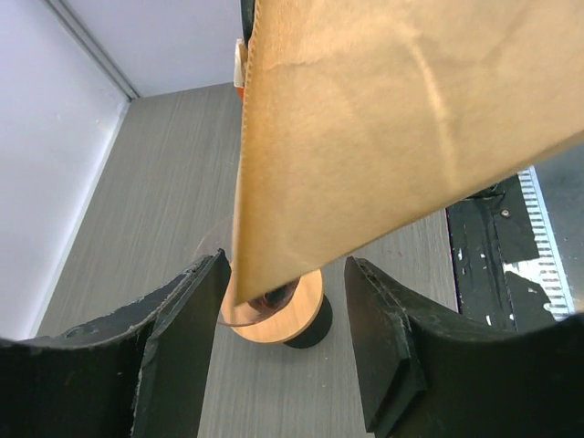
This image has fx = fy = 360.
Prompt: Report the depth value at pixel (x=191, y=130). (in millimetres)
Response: 789mm

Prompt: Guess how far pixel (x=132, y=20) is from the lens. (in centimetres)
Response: 76.3cm

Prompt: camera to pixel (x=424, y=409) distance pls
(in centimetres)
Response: 7.0cm

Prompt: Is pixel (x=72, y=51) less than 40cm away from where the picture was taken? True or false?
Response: false

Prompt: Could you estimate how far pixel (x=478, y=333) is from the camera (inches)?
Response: 2.7in

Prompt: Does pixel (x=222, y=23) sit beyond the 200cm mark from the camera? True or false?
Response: false

